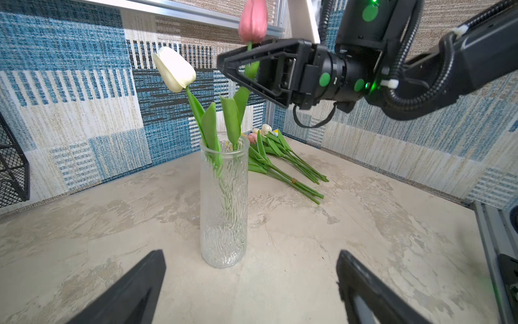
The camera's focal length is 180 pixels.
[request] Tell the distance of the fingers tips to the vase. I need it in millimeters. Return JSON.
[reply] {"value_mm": 159}
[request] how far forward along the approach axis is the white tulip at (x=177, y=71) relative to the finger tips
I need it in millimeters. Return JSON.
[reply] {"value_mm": 136}
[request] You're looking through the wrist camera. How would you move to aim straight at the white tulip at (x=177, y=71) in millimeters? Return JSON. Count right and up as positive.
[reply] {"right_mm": -69, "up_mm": 77}
